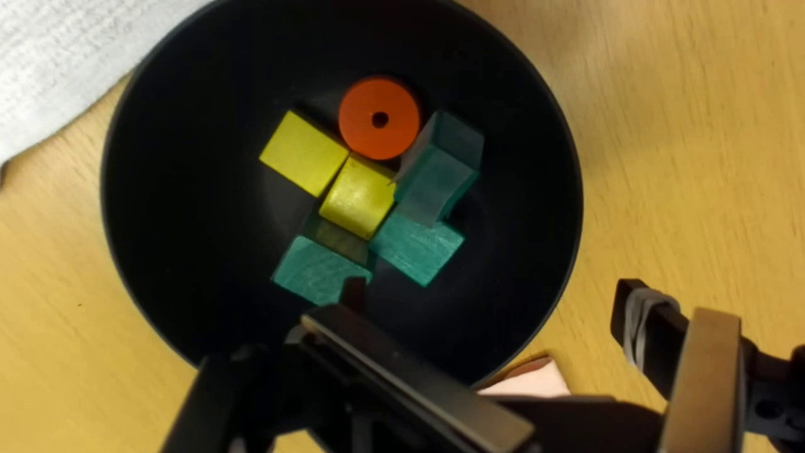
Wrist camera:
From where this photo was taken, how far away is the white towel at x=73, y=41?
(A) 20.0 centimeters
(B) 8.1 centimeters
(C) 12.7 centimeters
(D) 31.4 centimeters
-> A
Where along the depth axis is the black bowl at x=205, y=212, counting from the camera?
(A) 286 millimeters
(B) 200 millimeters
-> B
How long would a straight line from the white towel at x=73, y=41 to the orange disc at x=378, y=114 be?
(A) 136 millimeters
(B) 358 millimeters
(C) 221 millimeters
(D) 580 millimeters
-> A
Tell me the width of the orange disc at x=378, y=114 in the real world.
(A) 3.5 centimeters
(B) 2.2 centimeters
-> A
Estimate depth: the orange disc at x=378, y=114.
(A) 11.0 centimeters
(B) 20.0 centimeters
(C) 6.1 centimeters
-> B
